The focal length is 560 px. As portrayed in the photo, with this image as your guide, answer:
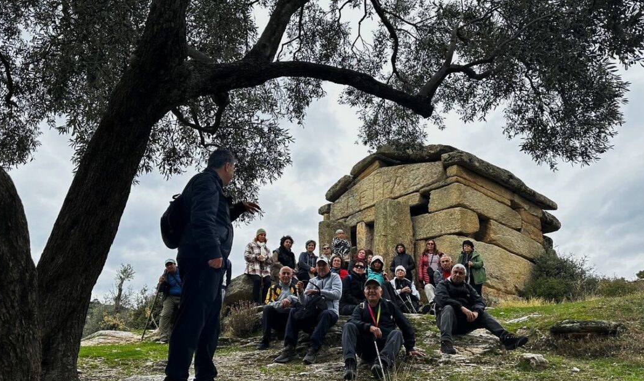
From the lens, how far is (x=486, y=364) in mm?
7885

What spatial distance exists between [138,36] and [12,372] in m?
6.37

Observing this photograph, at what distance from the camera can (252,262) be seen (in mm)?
13972

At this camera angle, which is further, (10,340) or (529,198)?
(529,198)

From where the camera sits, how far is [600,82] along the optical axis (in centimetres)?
907

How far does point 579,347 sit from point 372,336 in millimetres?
3432

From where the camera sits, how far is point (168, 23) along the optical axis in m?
5.89

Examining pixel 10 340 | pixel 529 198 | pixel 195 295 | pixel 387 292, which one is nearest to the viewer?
pixel 10 340

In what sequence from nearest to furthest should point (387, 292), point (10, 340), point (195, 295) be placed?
point (10, 340)
point (195, 295)
point (387, 292)

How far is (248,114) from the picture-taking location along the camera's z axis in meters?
11.0

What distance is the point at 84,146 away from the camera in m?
9.67

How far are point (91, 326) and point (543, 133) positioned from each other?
2143 centimetres

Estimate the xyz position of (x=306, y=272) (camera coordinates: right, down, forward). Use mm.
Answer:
(-374, 1997, 13684)

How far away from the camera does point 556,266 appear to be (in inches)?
794

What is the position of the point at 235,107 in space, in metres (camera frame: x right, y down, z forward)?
(-1.67, -1.60, 10.90)

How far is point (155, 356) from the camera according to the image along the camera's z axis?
10466mm

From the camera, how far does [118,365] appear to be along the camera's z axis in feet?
31.5

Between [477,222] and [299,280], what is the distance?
340 inches

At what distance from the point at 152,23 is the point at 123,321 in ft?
59.8

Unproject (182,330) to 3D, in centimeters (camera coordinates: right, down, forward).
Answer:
(-130, 130, 524)

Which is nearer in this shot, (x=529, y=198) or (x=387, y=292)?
(x=387, y=292)

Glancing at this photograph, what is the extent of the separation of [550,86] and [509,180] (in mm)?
12510

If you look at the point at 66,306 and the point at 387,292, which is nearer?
the point at 66,306
